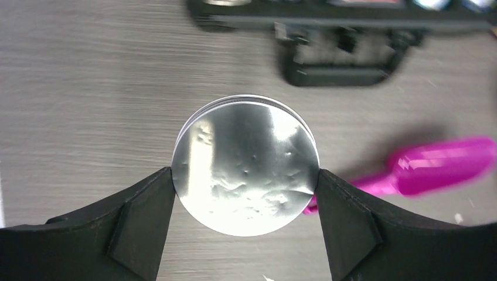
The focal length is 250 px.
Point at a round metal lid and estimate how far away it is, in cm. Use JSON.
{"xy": [245, 165], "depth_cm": 13.9}
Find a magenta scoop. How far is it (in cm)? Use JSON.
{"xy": [428, 167], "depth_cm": 30.4}
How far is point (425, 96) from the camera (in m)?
0.321
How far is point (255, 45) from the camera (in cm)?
28.9
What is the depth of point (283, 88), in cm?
30.0
